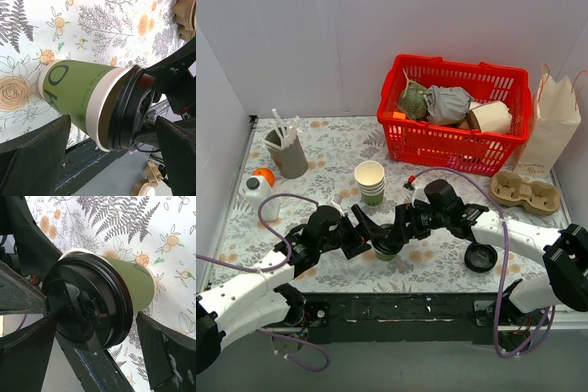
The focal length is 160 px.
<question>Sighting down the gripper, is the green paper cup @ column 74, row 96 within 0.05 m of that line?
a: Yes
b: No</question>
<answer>a</answer>
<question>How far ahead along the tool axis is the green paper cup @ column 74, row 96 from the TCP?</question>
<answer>0.014 m</answer>
